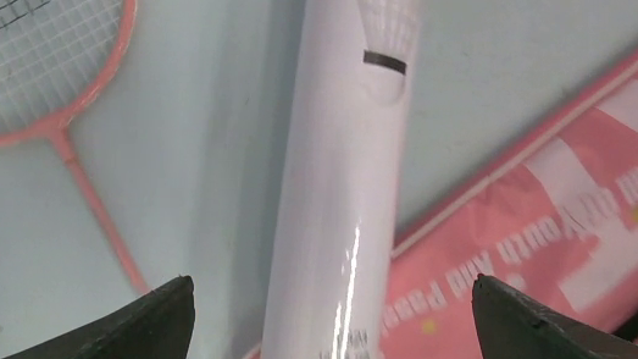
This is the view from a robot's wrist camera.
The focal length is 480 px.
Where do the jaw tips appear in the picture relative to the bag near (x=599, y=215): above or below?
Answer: Below.
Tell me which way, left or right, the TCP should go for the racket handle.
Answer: Left.
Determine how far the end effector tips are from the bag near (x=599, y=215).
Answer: Approx. 22.5 centimeters.
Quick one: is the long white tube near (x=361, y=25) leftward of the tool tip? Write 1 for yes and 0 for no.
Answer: 0
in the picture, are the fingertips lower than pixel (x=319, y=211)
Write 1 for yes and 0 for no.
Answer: 1.
